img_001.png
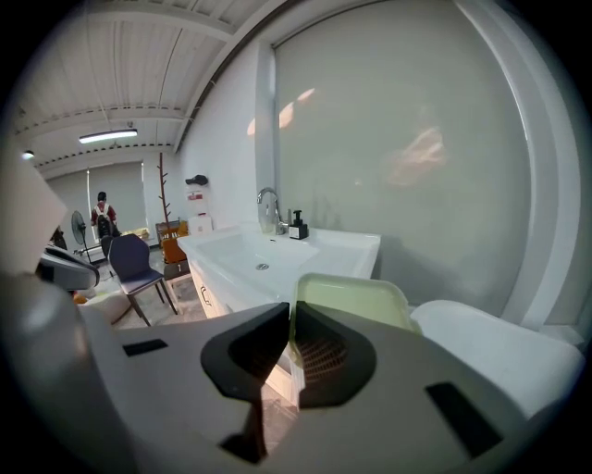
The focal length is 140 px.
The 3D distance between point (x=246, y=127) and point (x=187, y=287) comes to 192.7 centimeters.
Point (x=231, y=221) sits 126.5 centimeters from the camera.
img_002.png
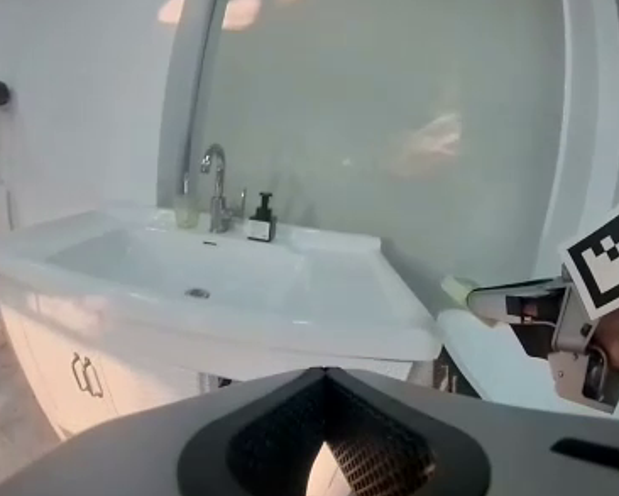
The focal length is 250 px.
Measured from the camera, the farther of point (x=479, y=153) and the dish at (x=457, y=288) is point (x=479, y=153).
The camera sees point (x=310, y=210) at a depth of 93.1 centimeters.
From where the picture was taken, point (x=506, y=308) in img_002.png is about 20.8 centimeters away.
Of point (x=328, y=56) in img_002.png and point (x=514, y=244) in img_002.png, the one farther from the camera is point (x=514, y=244) in img_002.png.
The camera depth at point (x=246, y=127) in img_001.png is 88.7 centimeters.
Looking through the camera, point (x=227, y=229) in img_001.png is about 100.8 centimeters away.
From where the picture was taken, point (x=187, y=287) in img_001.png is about 147.4 centimeters away.
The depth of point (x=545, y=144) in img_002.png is 78.5 centimeters.
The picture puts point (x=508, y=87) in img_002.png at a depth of 74.2 centimeters.
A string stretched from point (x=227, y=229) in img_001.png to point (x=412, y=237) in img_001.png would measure 117.0 centimeters.
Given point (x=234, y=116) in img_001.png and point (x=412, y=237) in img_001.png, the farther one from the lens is point (x=234, y=116) in img_001.png.
